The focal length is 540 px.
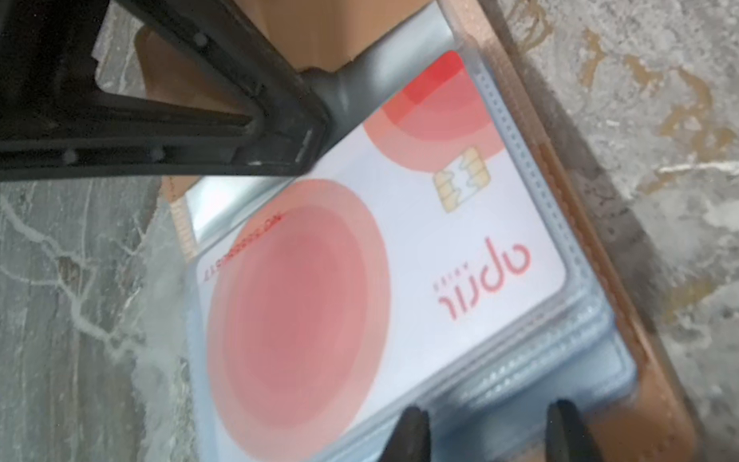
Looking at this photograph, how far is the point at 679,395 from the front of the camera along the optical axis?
0.089 meters

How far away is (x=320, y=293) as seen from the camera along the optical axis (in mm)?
121

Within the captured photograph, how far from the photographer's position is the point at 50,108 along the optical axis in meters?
0.133

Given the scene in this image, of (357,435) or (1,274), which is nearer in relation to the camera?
(357,435)

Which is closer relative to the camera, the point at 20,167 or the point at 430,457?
the point at 430,457

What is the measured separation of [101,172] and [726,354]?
4.93 inches

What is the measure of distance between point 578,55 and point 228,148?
7.9cm

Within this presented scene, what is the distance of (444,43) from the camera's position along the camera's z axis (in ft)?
0.390

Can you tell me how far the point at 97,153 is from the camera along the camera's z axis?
125mm

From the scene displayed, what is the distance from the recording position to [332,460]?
0.115 meters

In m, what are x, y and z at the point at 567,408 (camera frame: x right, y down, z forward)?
(0.033, 0.027, 0.088)

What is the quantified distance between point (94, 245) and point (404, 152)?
13.0 centimetres

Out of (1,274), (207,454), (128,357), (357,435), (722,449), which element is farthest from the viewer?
(1,274)

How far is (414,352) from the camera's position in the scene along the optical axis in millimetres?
105

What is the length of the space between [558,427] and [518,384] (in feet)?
0.034

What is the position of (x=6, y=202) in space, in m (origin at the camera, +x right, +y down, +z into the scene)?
(-0.133, -0.014, 0.241)

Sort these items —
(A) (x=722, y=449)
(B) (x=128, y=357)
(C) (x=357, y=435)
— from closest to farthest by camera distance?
(A) (x=722, y=449), (C) (x=357, y=435), (B) (x=128, y=357)

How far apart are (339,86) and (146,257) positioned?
85 mm

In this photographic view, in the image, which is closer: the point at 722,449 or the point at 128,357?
the point at 722,449

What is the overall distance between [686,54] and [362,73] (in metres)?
0.075

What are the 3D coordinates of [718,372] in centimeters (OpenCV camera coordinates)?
(5.9, 2.3, 8.6)

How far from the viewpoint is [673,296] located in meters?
0.091

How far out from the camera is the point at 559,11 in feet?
0.357
